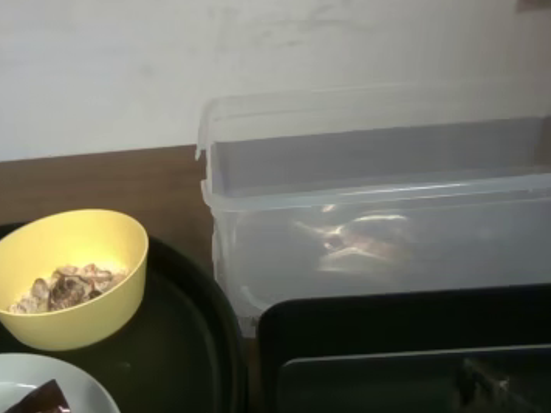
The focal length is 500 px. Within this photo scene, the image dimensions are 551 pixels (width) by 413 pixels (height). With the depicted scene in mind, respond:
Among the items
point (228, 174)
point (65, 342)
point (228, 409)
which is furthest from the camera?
point (228, 174)

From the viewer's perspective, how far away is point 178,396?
0.291 meters

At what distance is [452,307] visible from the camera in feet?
1.035

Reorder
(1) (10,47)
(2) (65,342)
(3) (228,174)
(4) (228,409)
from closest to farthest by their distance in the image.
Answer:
(4) (228,409) → (2) (65,342) → (3) (228,174) → (1) (10,47)

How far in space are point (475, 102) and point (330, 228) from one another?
24.2 centimetres

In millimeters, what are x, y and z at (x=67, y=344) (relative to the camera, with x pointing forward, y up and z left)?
(308, -89, 133)

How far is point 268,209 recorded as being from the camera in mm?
283

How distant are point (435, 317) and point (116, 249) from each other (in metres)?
0.230

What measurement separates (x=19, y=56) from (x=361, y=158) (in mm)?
400

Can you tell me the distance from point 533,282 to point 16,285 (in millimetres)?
361

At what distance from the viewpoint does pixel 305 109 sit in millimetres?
443

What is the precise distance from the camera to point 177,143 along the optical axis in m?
0.621

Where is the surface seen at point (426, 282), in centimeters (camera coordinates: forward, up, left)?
(34.2, -4.9, -9.6)

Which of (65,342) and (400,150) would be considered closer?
(65,342)

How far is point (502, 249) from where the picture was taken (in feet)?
1.080

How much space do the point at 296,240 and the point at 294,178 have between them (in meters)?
0.183

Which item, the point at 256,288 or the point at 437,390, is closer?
the point at 437,390

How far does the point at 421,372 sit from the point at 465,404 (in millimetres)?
229

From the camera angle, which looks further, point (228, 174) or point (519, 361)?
point (228, 174)

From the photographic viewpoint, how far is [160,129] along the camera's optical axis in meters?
0.609

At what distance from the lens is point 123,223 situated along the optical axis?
0.373 metres

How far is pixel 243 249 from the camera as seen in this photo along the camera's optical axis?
304 millimetres

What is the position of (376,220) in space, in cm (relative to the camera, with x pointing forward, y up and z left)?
(29.7, -0.8, -5.7)
